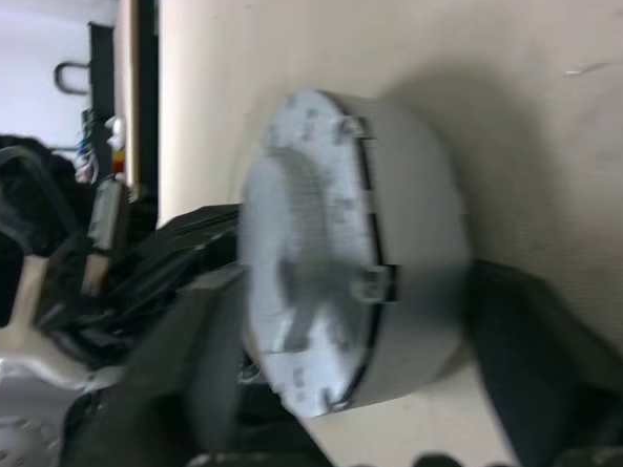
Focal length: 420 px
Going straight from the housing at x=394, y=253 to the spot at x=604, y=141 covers 4 centimetres.
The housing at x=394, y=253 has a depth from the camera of 8 centimetres.
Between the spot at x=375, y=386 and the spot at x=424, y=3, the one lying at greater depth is the spot at x=424, y=3.
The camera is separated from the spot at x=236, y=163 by 26 centimetres.
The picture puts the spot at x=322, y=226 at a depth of 10 centimetres.
